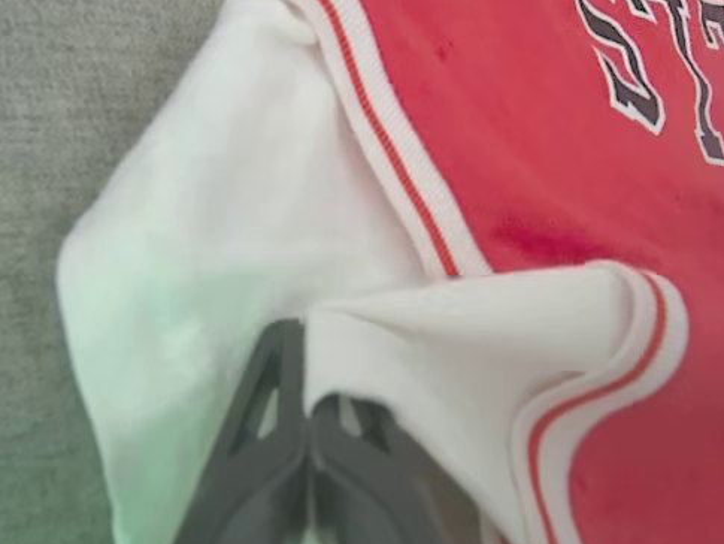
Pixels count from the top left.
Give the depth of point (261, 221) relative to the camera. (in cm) 11.9 centimeters
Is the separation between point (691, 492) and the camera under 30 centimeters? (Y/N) Y
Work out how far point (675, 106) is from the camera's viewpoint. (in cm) 20.9 centimeters
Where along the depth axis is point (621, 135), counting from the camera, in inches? 7.5 inches
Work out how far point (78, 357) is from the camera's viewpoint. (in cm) 10.3 centimeters
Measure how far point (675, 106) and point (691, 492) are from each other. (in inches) 4.3 inches
